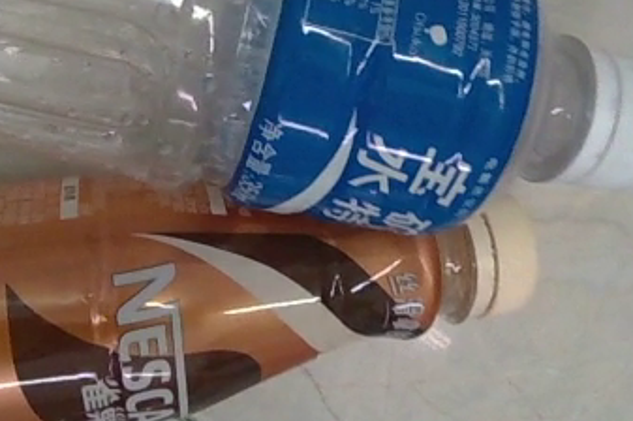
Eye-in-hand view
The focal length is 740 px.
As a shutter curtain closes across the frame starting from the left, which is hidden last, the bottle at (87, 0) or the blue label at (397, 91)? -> The blue label
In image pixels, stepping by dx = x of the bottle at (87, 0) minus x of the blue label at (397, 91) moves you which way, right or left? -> Left
